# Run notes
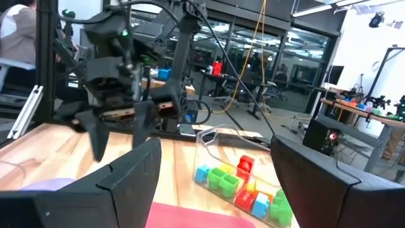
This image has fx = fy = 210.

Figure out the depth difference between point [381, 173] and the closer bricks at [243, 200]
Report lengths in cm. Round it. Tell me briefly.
242 cm behind.
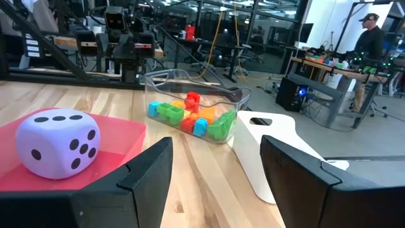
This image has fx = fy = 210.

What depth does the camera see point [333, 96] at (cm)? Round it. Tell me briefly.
Its depth is about 290 cm.
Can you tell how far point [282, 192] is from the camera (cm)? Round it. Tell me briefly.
Maybe 8 cm.
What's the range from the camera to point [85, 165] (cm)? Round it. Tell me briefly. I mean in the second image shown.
32 cm.
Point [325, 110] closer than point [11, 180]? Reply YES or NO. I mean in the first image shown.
NO
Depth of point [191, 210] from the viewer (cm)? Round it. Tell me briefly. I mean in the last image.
Point [191, 210] sits about 30 cm away.
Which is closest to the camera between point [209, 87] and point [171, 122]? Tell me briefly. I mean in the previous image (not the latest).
Pretty sure it's point [171, 122].
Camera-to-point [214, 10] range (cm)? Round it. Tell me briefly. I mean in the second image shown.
Roughly 434 cm.
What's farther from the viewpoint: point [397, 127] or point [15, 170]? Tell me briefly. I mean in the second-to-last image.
Point [397, 127] is more distant.
